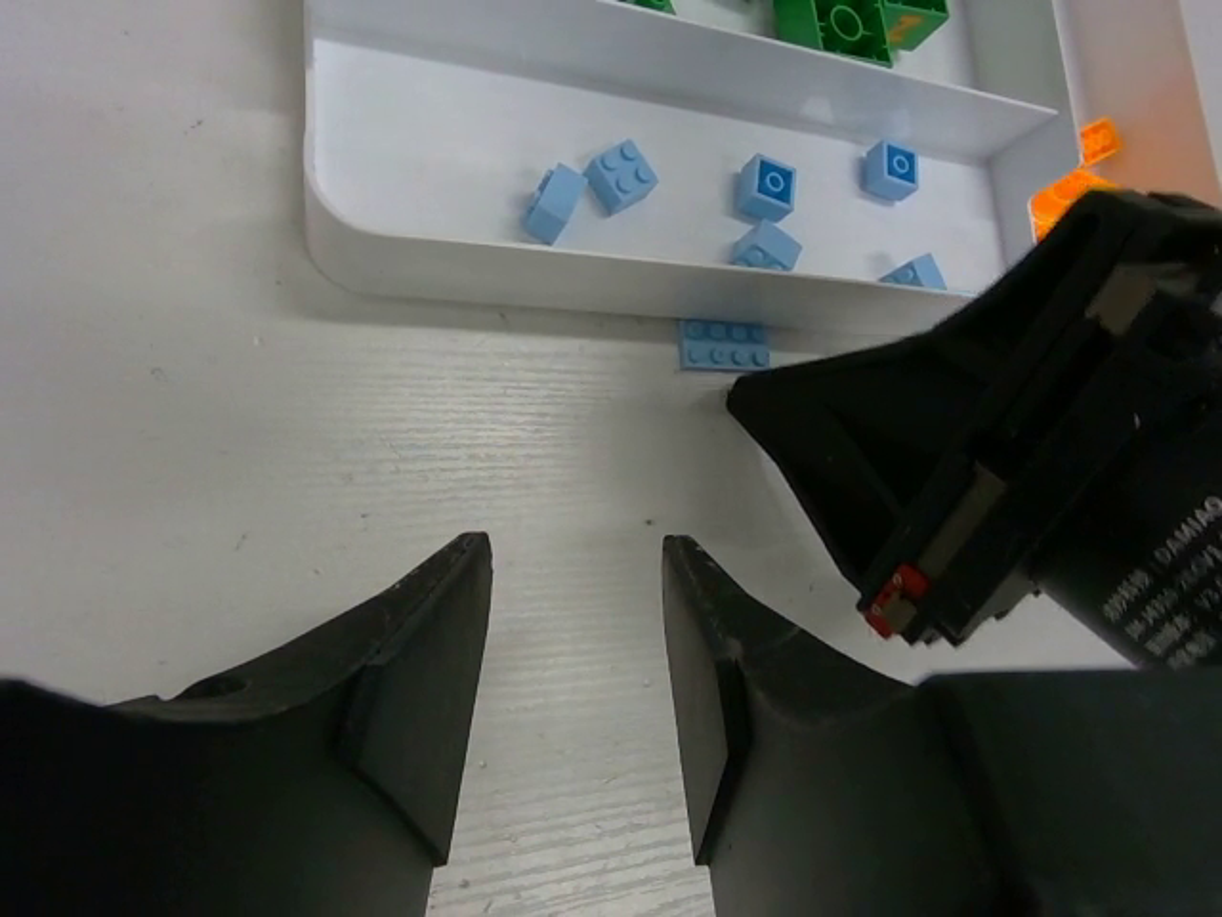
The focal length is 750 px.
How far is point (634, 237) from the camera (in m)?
0.23
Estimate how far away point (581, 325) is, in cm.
22.4
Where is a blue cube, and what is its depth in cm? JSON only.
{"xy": [766, 191], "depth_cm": 24.2}
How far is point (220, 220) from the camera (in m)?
0.19
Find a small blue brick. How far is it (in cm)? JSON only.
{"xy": [621, 180], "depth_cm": 22.2}
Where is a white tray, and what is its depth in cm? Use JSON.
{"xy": [443, 104], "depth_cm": 21.6}
